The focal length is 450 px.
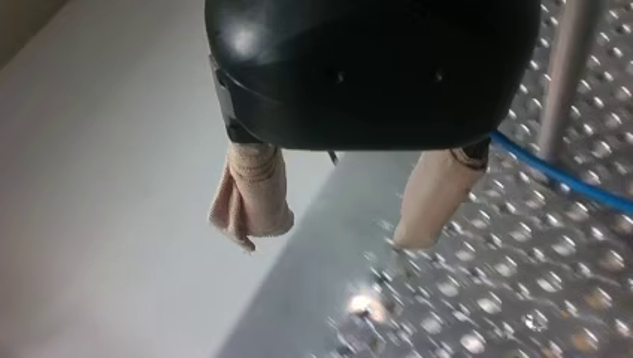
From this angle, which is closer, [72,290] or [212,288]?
[212,288]

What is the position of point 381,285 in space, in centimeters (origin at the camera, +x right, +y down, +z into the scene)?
(3.0, 4.7, 23.1)

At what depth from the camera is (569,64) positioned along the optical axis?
0.172m

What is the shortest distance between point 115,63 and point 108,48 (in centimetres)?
11.9

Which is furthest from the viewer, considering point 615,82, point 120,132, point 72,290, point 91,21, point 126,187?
point 91,21

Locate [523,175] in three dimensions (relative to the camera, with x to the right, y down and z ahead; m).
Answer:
(0.106, -0.009, 0.240)

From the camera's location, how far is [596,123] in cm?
24.4

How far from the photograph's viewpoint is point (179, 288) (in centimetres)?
109.3

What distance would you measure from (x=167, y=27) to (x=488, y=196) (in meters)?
1.722

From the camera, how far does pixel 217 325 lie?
1019 millimetres

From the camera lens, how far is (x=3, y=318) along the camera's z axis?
1197 millimetres

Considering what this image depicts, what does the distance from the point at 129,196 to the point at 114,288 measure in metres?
0.278

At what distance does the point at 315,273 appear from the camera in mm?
245

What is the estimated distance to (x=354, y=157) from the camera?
27.9cm

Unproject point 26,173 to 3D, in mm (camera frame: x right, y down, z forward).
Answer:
(-966, -63, 1487)

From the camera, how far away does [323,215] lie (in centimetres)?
26.3

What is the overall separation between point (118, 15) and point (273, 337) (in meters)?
1.976

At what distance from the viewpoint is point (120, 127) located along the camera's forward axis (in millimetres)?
1471

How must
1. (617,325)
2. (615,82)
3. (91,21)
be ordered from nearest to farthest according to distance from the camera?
(617,325) < (615,82) < (91,21)

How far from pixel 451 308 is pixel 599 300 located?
63mm

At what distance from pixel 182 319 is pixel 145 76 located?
0.920 metres

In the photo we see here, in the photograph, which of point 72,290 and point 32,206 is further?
point 32,206

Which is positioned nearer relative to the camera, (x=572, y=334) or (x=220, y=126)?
(x=572, y=334)
